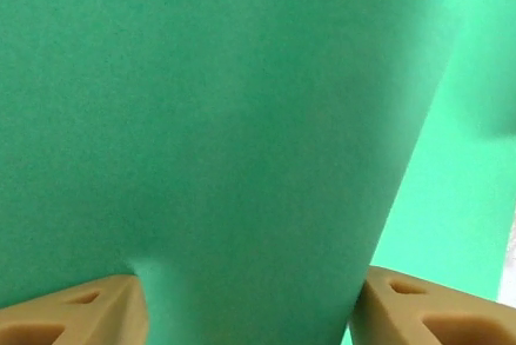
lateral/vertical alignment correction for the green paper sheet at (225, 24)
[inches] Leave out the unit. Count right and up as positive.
[-0.1, 2.0]
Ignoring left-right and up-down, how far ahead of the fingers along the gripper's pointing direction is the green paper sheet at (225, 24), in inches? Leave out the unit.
0.5
